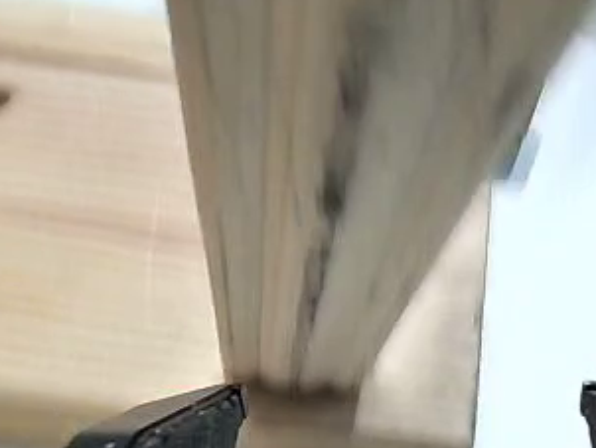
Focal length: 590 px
Q1. Given the spot at pixel (579, 318) and the spot at pixel (192, 447), return the one farther from the camera. Answer in JSON.
A1. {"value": "spot at pixel (579, 318)"}

Q2. Find out if the spot at pixel (482, 255) is farther than 12 centimeters from the camera
Answer in JSON.
A2. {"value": true}

Q3. i need the depth for the spot at pixel (97, 56)
In cm, please. No need to be exact. Answer in JSON.
A3. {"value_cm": 24}

Q4. At what distance from the camera does the spot at pixel (20, 352) appear? In cm, please. No need to be exact. Answer in JSON.
A4. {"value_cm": 16}

Q5. the depth at the spot at pixel (243, 239)? In cm, please. No need to be exact. Answer in JSON.
A5. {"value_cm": 10}

Q6. What's the distance from my viewpoint to the spot at pixel (368, 235)? In cm, please. No need to be exact. Answer in JSON.
A6. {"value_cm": 9}

